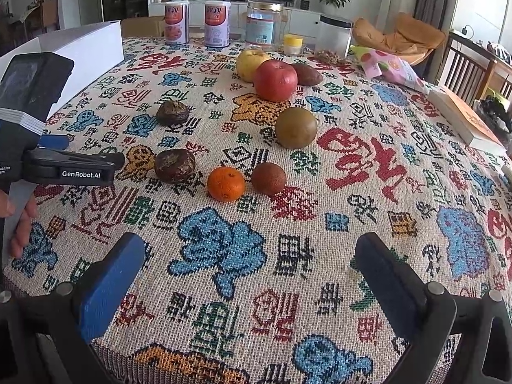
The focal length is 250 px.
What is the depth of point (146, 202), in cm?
21.4
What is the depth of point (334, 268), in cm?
18.0
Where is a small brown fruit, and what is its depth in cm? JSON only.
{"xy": [173, 165], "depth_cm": 21.9}
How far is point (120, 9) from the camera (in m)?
2.609
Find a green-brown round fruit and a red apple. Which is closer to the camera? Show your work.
Green-brown round fruit: pixel (295, 123), depth ≈ 26.8 cm
Red apple: pixel (275, 77), depth ≈ 34.3 cm
Depths: 26.8 < 34.3
Answer: green-brown round fruit
